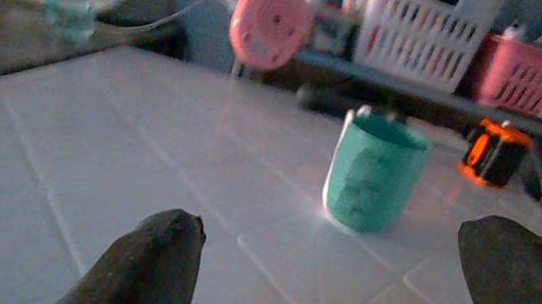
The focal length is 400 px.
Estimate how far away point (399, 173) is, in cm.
32.9
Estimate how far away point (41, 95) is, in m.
0.436
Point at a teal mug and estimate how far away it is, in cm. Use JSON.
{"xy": [380, 156], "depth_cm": 32.2}
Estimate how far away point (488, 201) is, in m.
0.555
